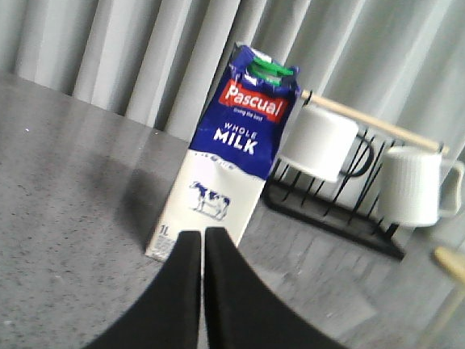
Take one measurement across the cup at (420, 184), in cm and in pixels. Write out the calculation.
True size ~ 10.7 cm
Edges: (416, 226), (424, 152)
Size in the image = sqrt((424 - 416)**2 + (226 - 152)**2) = 74 px
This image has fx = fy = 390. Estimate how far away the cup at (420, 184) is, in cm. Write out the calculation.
Distance from the camera = focal length * true size / size in the image = 390 * 10.7 / 74 = 56.4 cm
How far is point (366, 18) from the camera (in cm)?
74.5
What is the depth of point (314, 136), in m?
0.562
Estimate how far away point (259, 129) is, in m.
0.329
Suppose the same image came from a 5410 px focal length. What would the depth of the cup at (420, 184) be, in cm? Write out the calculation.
Distance from the camera = focal length * true size / size in the image = 5410 * 10.7 / 74 = 782.3 cm
